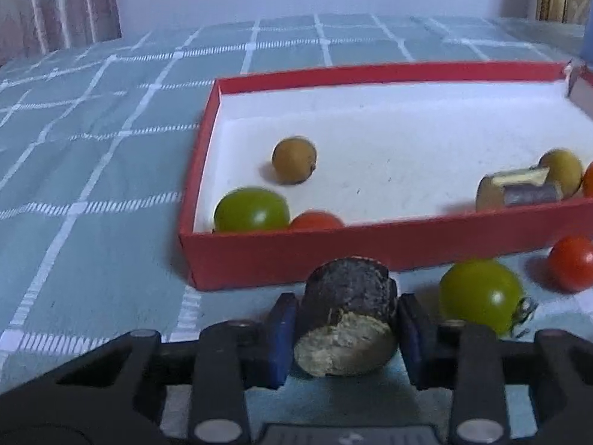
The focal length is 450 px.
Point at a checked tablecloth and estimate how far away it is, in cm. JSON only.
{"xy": [62, 270], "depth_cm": 19.2}
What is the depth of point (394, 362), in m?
0.158
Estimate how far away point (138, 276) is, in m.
0.193
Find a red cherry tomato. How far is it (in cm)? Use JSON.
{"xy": [576, 262], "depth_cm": 17.8}
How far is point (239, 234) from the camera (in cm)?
17.0
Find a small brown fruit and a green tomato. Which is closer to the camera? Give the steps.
Small brown fruit: at (294, 158), depth ≈ 24.6 cm
Green tomato: at (250, 209), depth ≈ 18.9 cm
Depths: 18.9 < 24.6
Answer: green tomato
